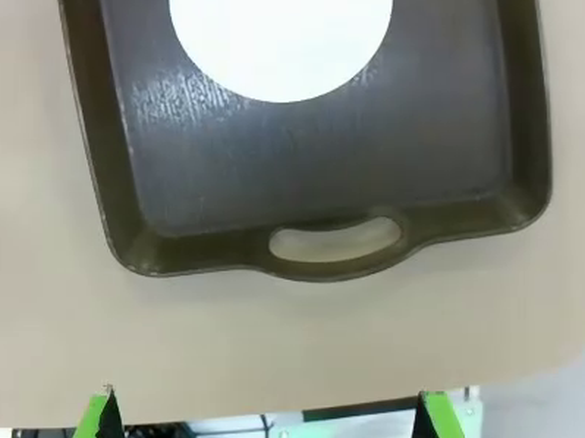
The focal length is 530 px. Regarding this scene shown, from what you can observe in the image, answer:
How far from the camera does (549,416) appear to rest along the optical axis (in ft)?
4.71

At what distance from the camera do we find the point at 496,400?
1.42m

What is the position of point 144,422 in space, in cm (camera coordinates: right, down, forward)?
(-11.8, 16.3, 39.3)

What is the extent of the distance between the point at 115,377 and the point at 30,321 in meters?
0.08

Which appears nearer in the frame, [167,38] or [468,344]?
[167,38]

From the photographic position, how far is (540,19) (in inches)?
11.62

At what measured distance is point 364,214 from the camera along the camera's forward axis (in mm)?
351

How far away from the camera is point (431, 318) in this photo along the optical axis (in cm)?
37.3

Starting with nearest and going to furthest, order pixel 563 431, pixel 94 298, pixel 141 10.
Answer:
pixel 141 10 < pixel 94 298 < pixel 563 431

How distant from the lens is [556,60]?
32.5 cm

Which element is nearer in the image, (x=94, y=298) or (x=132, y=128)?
(x=132, y=128)

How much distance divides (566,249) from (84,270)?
35.4 cm

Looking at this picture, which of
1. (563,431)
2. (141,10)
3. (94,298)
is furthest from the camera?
(563,431)

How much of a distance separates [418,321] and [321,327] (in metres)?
0.07

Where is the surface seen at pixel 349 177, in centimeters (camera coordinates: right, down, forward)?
(3.7, -2.7, 34.4)

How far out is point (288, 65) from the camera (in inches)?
10.60

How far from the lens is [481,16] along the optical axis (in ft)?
1.04

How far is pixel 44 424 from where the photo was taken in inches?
15.55

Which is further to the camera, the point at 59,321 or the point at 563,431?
the point at 563,431

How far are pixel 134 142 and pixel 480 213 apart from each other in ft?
0.76

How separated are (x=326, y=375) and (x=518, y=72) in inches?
10.00

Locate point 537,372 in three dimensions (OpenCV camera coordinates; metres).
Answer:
(0.200, 0.120, 0.388)

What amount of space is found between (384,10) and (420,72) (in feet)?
0.24
